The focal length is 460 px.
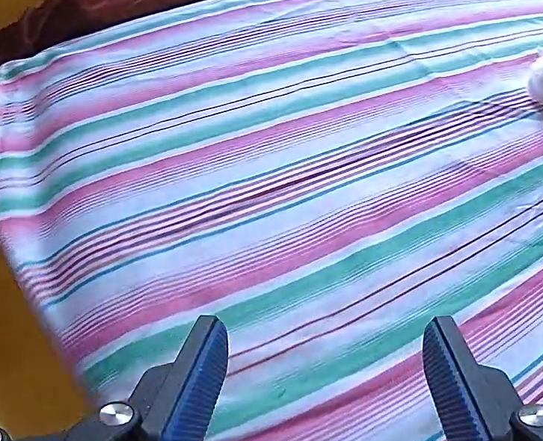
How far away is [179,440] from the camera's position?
80 mm

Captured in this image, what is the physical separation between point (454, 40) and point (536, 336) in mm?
302

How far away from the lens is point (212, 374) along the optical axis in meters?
0.107

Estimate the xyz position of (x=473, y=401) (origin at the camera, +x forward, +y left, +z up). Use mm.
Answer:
(79, -38, -36)

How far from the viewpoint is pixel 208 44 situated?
1.246ft

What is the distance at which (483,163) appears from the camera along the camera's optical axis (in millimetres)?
282

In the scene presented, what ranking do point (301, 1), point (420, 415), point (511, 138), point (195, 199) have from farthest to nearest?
1. point (301, 1)
2. point (511, 138)
3. point (195, 199)
4. point (420, 415)

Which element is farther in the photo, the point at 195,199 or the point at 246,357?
the point at 195,199

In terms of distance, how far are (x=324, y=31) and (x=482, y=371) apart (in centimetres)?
36.9

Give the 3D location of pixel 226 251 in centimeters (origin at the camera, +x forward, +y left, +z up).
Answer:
(24.3, 2.4, -1.7)

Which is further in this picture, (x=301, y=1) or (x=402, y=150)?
(x=301, y=1)

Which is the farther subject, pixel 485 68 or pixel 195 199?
pixel 485 68

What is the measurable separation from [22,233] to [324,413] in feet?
0.678

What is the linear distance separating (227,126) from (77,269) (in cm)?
13.9

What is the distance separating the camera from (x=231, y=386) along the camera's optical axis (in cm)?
19.5

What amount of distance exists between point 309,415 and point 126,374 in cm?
8.5

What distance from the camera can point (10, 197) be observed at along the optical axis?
0.907ft

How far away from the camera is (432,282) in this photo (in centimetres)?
22.6

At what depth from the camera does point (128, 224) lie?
0.255 meters

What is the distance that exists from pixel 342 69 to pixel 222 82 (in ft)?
0.318

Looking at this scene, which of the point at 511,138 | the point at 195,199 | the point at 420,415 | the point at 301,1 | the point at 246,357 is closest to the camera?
the point at 420,415

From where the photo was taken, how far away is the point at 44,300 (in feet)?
0.765

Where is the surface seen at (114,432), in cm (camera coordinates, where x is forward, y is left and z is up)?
(7.4, 2.9, -3.8)
